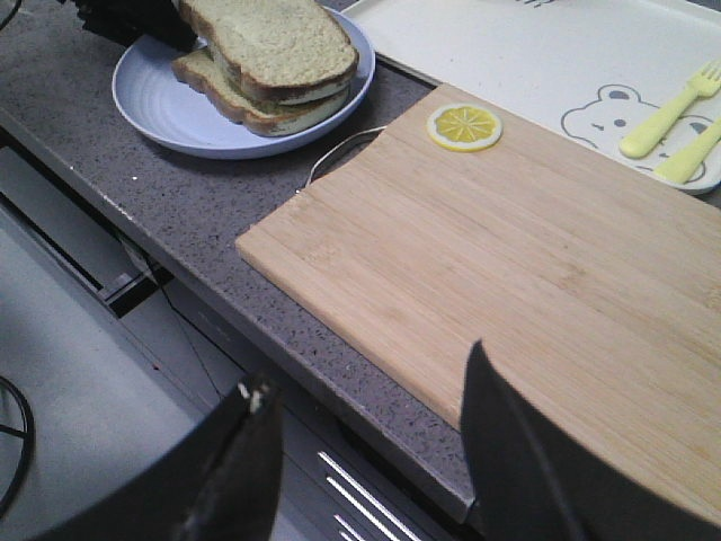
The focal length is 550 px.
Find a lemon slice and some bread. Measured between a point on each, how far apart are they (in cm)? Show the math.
Lemon slice: pixel (462, 126), depth ≈ 43.8 cm
Bread: pixel (284, 51), depth ≈ 44.9 cm
Gap in the image plane ≈ 15.5 cm
Depth gap = 44.9 - 43.8 = 1.1 cm
Distance = sqrt(gap in the image plane^2 + depth gap^2) = sqrt(15.5^2 + 1.1^2) = 15.5 cm
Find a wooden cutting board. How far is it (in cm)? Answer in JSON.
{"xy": [532, 245], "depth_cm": 36.6}
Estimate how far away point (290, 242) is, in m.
0.373
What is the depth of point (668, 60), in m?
0.515
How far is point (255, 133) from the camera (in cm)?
46.1
